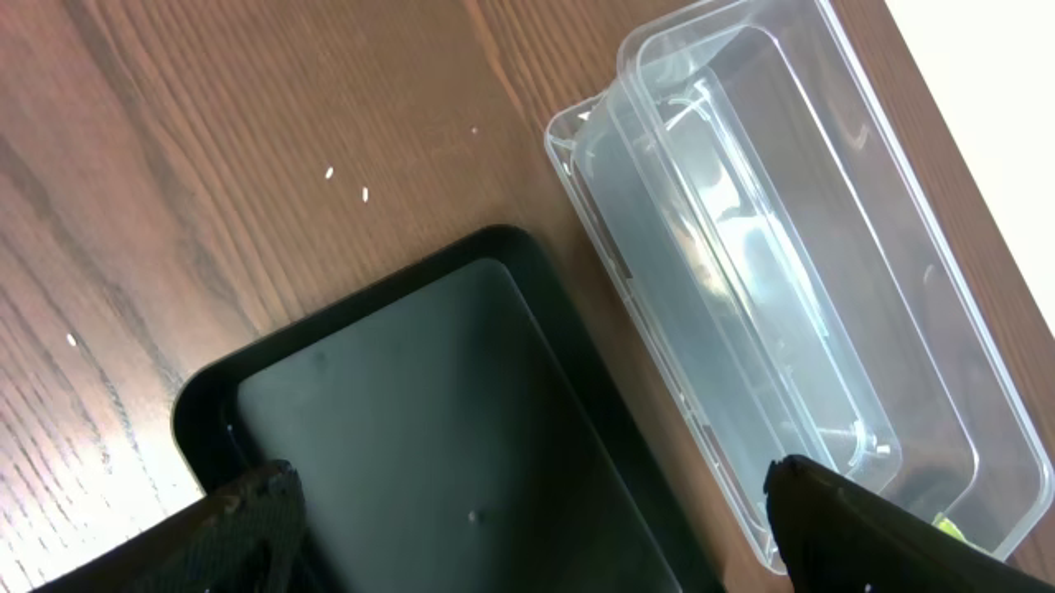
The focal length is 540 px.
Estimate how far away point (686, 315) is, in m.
0.302
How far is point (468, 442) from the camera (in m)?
0.296
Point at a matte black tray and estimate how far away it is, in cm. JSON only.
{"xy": [431, 396], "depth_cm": 29.2}
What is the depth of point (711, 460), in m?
0.340
